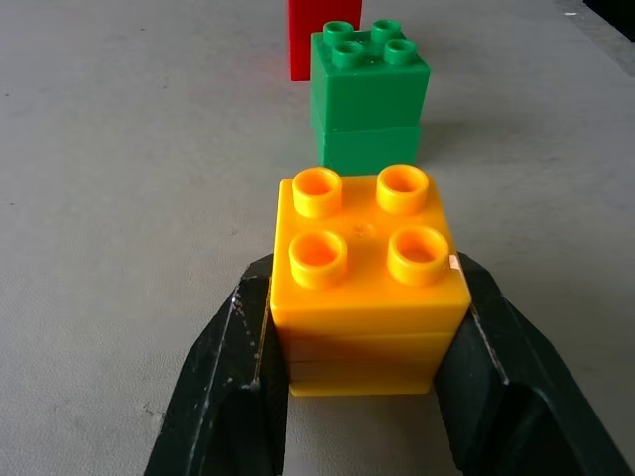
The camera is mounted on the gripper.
Q: point column 75, row 314 or point column 486, row 345 nearer to camera
A: Point column 486, row 345
Q: Does point column 26, row 80 appear closer to the camera than point column 251, row 311 in this picture?
A: No
Q: Find the distance between point column 299, row 126 and the camera.
A: 16.3 centimetres
Q: Judge whether point column 282, row 404 lies more than 18 centimetres away from the camera.
A: No
